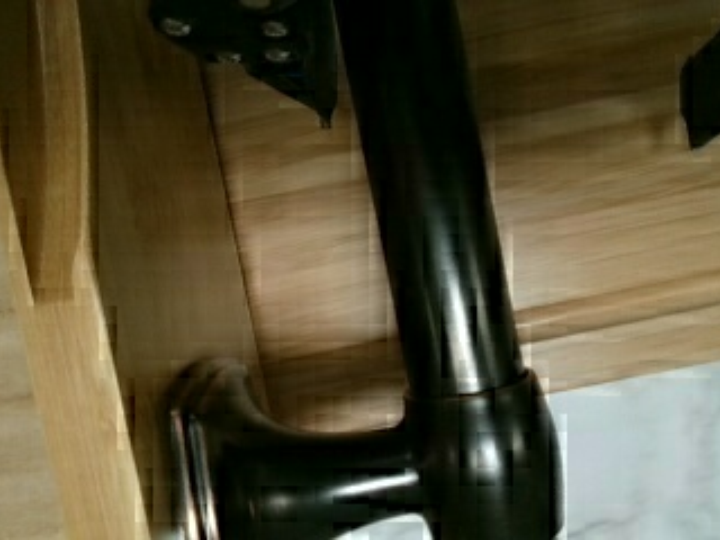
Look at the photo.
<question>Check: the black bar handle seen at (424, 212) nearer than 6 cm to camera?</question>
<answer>No</answer>
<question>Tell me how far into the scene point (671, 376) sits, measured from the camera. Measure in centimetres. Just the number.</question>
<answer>21.1</answer>
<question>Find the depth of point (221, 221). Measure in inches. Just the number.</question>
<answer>7.3</answer>
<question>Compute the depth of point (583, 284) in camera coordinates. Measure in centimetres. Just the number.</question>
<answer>19.7</answer>
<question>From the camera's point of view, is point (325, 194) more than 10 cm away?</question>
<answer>Yes</answer>
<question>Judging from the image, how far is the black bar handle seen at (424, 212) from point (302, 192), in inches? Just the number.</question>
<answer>3.4</answer>
